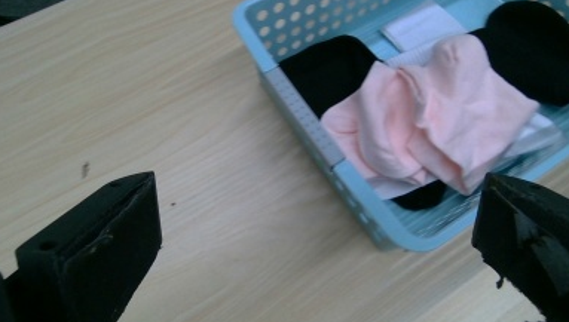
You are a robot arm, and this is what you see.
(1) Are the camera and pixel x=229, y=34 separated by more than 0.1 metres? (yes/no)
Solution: Yes
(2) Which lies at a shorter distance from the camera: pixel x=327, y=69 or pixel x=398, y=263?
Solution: pixel x=398, y=263
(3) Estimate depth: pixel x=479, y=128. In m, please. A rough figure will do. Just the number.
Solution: 0.24
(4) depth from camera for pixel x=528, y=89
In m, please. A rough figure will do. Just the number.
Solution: 0.27
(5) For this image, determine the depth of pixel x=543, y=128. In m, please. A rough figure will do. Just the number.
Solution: 0.24
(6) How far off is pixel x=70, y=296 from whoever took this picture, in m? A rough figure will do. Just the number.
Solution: 0.06
